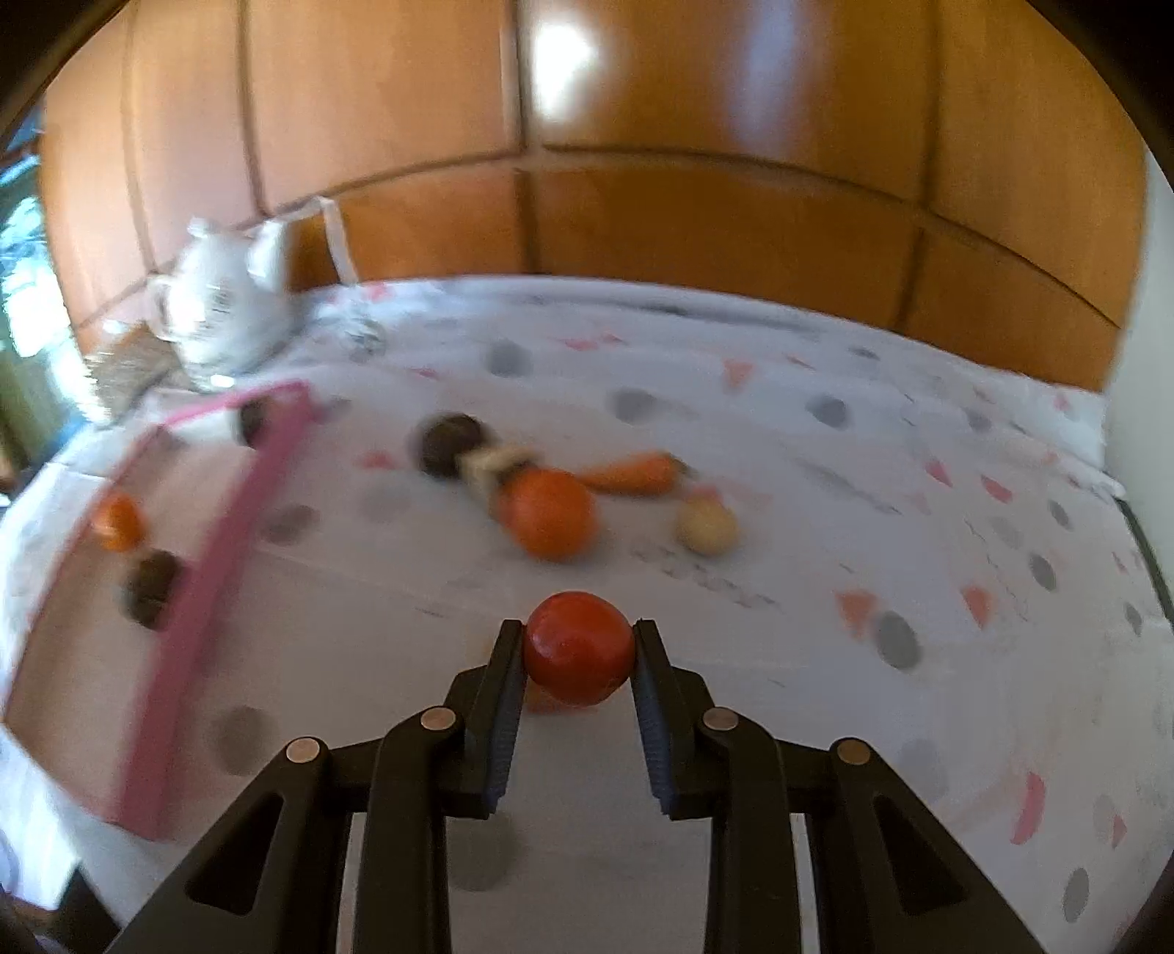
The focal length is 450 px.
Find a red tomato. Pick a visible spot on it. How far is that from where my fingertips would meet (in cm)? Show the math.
Where the fingertips would meet: at (579, 636), depth ≈ 12.9 cm
Red tomato: at (577, 649), depth ≈ 10.1 cm
Ahead = object depth - fingertip depth = 10.1 - 12.9 = -2.8 cm
Right of the fingertips ≈ -0.1 cm
Down from the fingertips ≈ -0.5 cm
Straight-line distance = √(ahead² + right² + down²) = √((-2.8)² + (-0.1)² + (-0.5)²) = 2.8 cm
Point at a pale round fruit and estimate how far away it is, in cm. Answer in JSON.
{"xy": [704, 525], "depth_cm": 18.8}
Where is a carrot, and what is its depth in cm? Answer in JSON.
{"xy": [631, 472], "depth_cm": 21.8}
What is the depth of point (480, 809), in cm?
6.3
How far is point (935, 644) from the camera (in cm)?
15.0
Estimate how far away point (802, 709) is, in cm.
14.0
